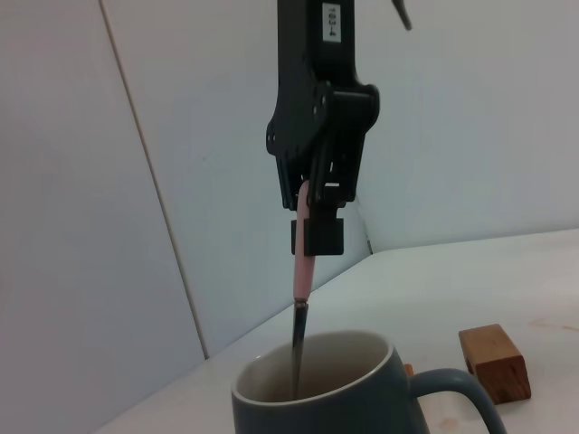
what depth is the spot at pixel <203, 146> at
23.8 inches
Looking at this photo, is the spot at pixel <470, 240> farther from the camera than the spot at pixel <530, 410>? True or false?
true
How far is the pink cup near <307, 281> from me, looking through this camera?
The camera can't see the pink cup from here.
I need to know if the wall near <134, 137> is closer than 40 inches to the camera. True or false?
true
